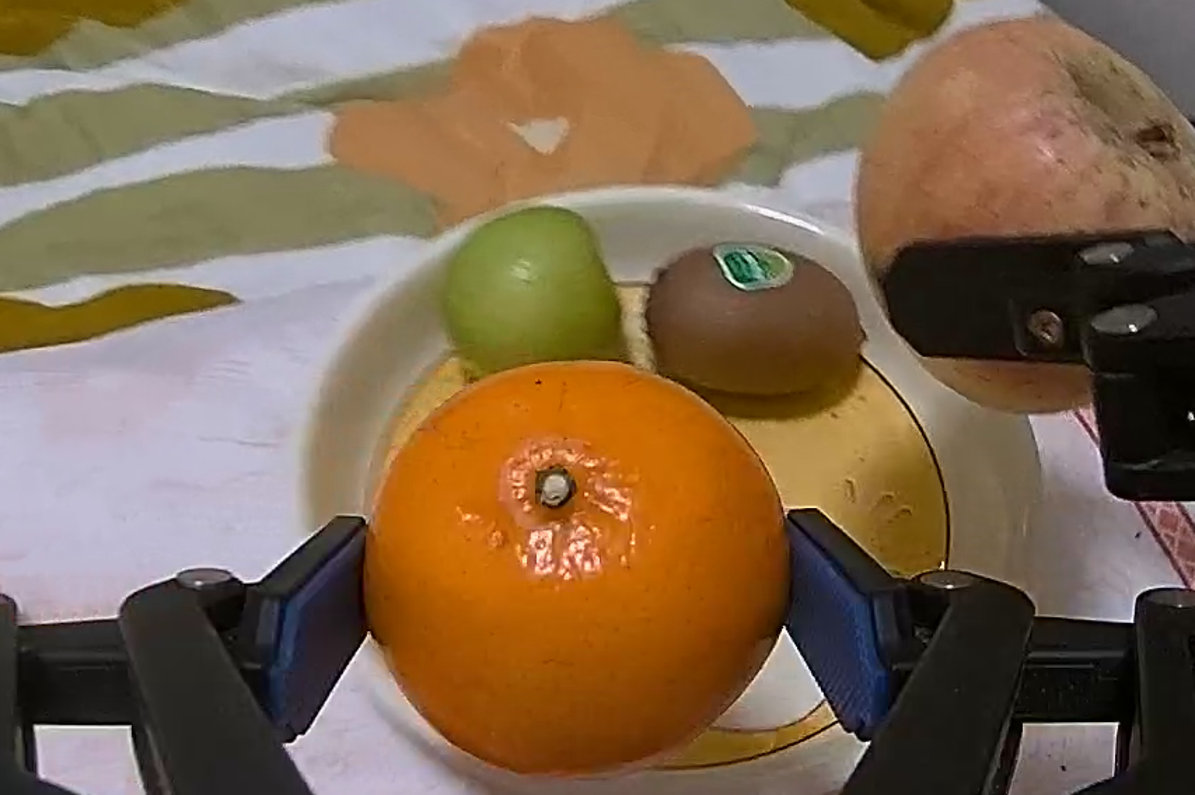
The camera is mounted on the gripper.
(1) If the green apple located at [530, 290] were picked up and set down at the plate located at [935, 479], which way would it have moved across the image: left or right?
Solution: Right.
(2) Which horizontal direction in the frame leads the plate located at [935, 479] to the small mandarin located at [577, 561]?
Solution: Left.
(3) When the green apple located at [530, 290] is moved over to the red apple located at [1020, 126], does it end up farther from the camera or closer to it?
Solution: Closer.
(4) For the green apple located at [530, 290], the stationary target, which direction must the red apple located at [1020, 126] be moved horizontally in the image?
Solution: Left.
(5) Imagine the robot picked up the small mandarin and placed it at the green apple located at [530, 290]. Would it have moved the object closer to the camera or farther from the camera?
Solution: Farther.
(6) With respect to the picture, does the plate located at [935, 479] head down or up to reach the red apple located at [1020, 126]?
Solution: Up.
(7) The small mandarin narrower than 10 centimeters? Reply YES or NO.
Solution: YES.
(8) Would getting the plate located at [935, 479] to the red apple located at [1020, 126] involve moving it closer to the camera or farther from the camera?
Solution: Closer.
